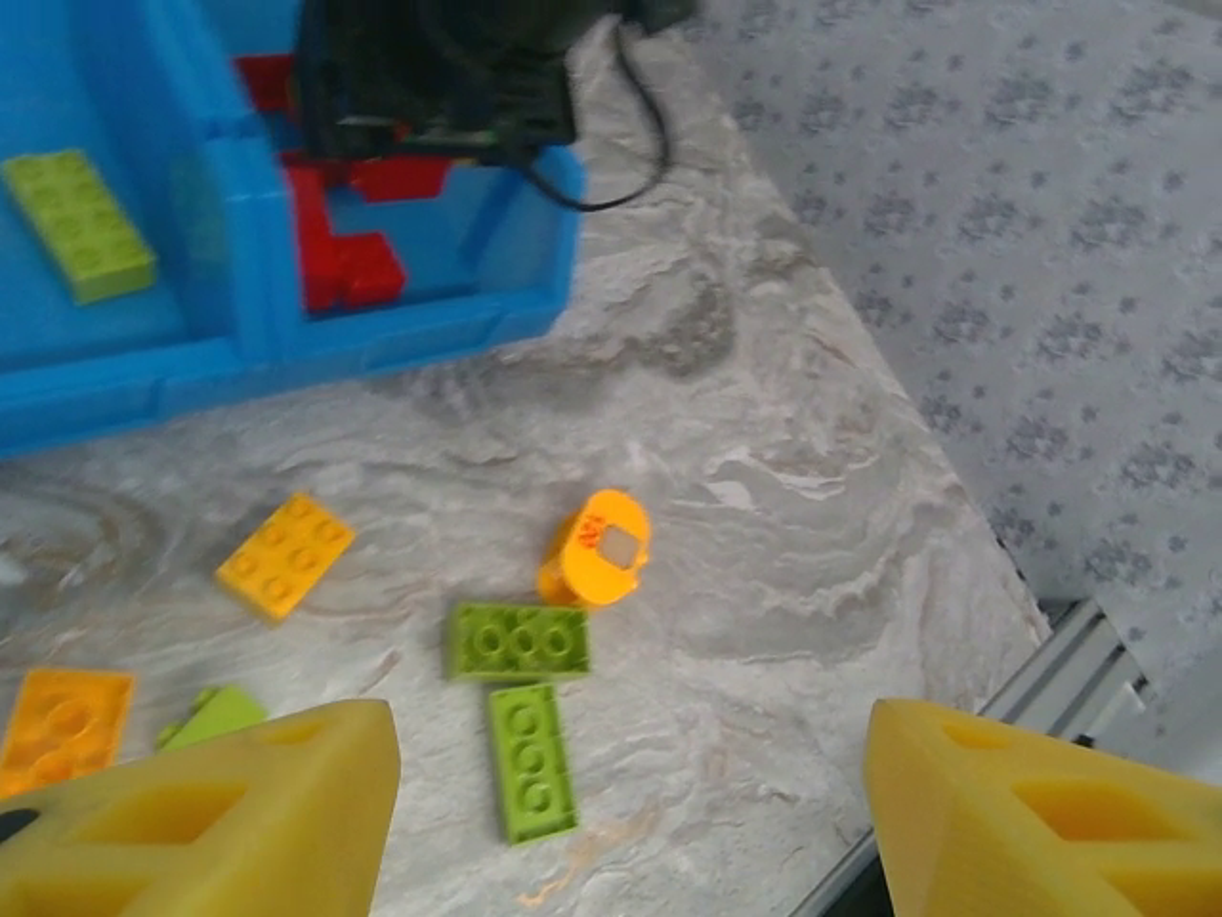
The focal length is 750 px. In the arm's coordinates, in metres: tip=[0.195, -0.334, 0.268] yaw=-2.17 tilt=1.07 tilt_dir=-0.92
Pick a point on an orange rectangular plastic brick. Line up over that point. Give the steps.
Orange rectangular plastic brick: pixel (281, 562)
Going straight down, the gripper lands at: (296, 847)
Offset right in the picture ≈ -0.031 m
Offset up in the picture ≈ 0.102 m
Picture right, in the arm's axes = (cos(yaw), sin(yaw)) = (cos(-2.17), sin(-2.17)) = (-0.564, -0.826)
Picture up, in the arm's axes = (-sin(yaw), cos(yaw)) = (0.826, -0.564)
Move = offset right × picture right + offset up × picture up = -0.031 × (-0.564, -0.826) + 0.102 × (0.826, -0.564) = (0.102, -0.032) m
New position = tip + move = (0.195, -0.334) + (0.102, -0.032) = (0.297, -0.366) m
Length of the move = √(0.102² + (-0.032)²) = 0.107 m
Lined up already (within 0.02 m)? 0.107 ≥ 0.02, so no
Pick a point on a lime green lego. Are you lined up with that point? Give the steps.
Lime green lego: pixel (96, 247)
Going straight down, the gripper lands at: (296, 847)
Offset right in the picture ≈ -0.135 m
Offset up in the picture ≈ 0.222 m
Picture right, in the arm's axes = (cos(yaw), sin(yaw)) = (cos(-2.17), sin(-2.17)) = (-0.564, -0.826)
Picture up, in the arm's axes = (-sin(yaw), cos(yaw)) = (0.826, -0.564)
Move = offset right × picture right + offset up × picture up = -0.135 × (-0.564, -0.826) + 0.222 × (0.826, -0.564) = (0.260, -0.014) m
New position = tip + move = (0.195, -0.334) + (0.260, -0.014) = (0.455, -0.348) m
Length of the move = √(0.260² + (-0.014)²) = 0.260 m
Lined up (within 0.02 m)? 0.260 ≥ 0.02, so no
